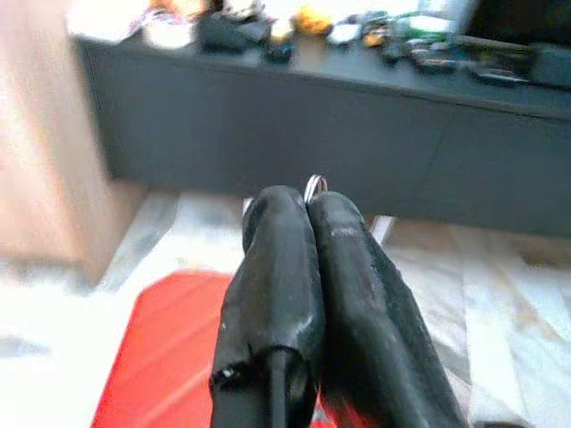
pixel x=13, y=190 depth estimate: 73cm.
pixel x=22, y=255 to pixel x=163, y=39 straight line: 61cm.
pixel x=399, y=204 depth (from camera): 93cm.
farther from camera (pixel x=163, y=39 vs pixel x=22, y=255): Pixel x=22, y=255.
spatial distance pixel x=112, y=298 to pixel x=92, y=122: 44cm.
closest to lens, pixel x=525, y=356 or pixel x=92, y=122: Pixel x=92, y=122.
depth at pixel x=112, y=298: 92cm.
